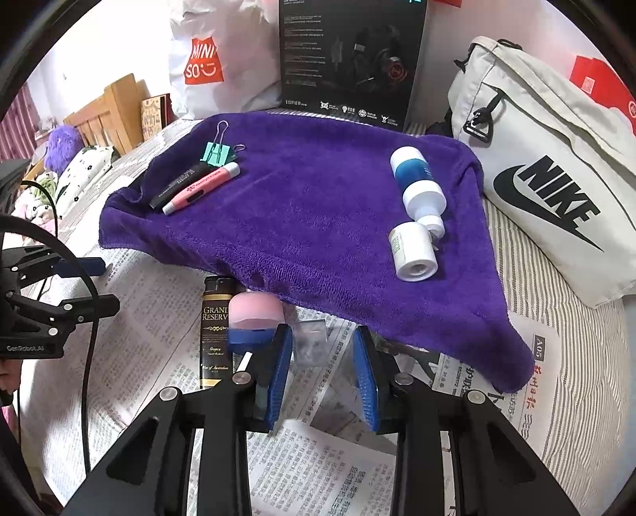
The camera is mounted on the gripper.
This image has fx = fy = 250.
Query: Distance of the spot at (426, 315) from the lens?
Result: It's about 11.7 cm away.
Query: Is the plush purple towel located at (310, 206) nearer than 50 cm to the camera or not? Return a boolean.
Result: True
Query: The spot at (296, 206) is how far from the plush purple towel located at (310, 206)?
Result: I'd say 1.2 cm.
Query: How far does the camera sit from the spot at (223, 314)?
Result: It's 14.1 cm away.
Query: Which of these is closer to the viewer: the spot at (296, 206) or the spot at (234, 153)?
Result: Going with the spot at (296, 206).
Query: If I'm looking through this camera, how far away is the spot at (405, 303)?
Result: That's 11.8 cm.
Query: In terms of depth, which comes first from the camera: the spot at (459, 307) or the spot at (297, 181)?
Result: Should be the spot at (459, 307).
